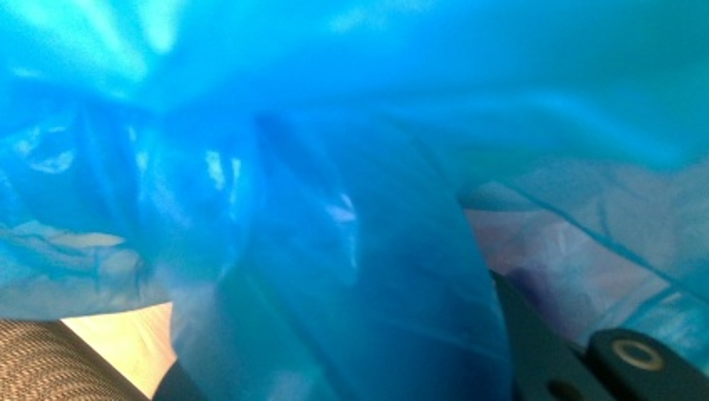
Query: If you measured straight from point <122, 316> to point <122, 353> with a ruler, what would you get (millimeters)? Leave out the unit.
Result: 46
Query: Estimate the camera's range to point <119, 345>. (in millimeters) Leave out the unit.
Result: 347
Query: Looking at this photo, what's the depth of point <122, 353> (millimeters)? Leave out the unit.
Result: 339
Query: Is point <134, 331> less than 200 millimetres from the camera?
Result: No.
